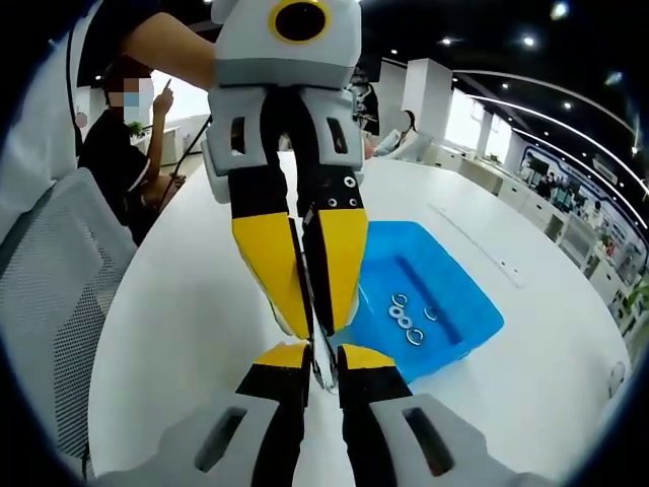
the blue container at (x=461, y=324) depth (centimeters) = 18
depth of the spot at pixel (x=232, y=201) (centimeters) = 7
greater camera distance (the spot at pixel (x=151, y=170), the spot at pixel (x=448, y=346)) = spot at pixel (x=151, y=170)
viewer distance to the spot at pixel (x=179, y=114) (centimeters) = 295
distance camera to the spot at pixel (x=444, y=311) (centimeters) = 20
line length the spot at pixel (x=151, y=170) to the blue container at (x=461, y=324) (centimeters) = 96
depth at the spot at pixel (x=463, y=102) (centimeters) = 358
